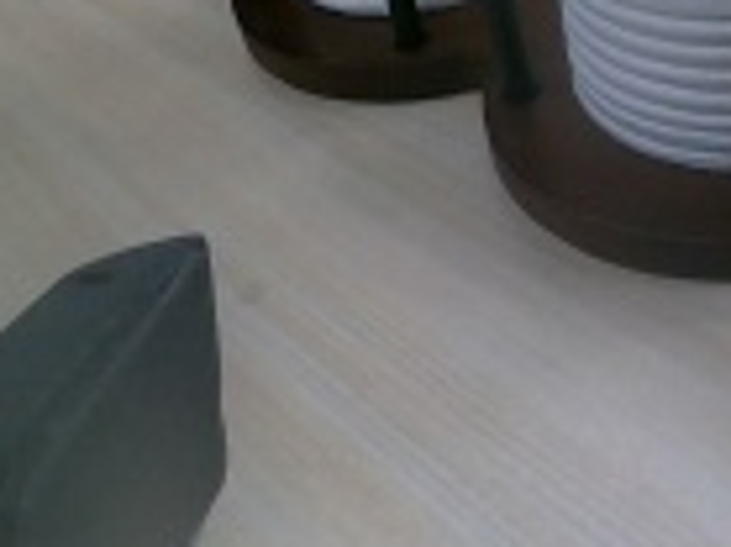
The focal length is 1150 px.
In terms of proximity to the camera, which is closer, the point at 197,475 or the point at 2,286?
the point at 197,475

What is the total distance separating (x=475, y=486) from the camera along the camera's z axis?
18.7 centimetres

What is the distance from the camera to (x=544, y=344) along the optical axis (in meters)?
0.206

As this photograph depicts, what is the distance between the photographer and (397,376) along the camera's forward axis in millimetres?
210

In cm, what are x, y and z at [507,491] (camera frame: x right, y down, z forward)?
(2.3, 3.5, 18.5)

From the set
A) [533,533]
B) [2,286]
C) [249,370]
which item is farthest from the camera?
[2,286]

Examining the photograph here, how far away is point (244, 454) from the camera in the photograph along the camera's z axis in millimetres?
206

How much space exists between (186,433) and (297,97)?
200mm

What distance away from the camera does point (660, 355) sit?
0.196m

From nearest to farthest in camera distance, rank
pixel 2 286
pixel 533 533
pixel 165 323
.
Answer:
1. pixel 165 323
2. pixel 533 533
3. pixel 2 286

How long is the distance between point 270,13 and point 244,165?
0.050m

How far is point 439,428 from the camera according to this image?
198 millimetres

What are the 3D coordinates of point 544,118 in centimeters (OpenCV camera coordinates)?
(3.8, -3.2, 23.6)

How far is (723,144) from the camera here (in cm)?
20.4

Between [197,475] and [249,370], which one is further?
[249,370]

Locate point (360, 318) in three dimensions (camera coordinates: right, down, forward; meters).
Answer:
(0.000, 0.008, 0.224)

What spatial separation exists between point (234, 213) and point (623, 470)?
11.3cm

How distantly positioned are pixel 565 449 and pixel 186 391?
105mm

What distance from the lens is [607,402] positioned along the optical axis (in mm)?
192

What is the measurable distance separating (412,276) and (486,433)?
0.045 metres

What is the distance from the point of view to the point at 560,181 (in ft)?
0.723
